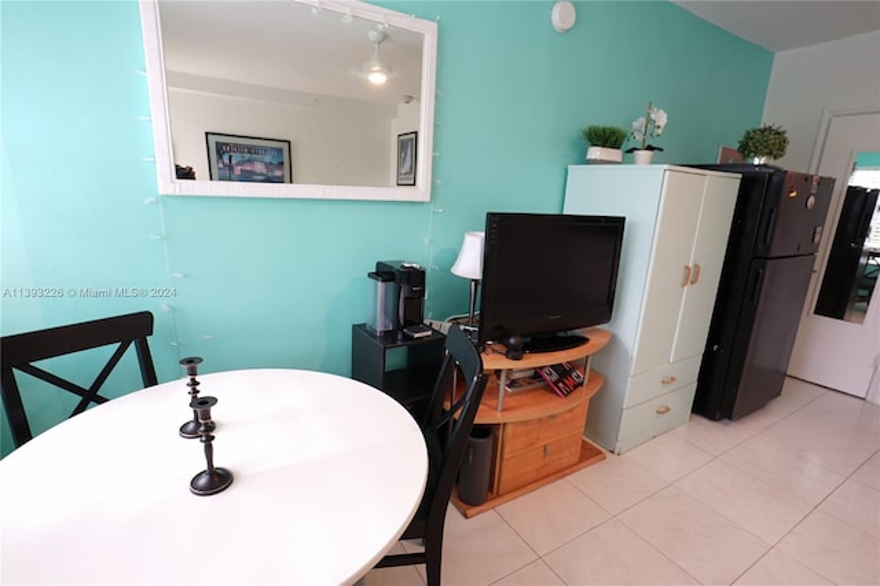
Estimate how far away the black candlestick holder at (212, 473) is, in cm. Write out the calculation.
Edge pixels: (211, 396), (211, 495)
Actual size: about 21.2 cm
Size in the image = 495 - 396 = 99 px
Focal length: about 420 px
Depth = focal length * actual size / size in the image = 420 * 21.2 / 99 = 89.9 cm
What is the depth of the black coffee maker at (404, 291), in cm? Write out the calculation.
Edge pixels: (397, 260), (397, 330)
Actual size: about 30.6 cm
Size in the image = 330 - 260 = 70 px
Depth = focal length * actual size / size in the image = 420 * 30.6 / 70 = 183.6 cm
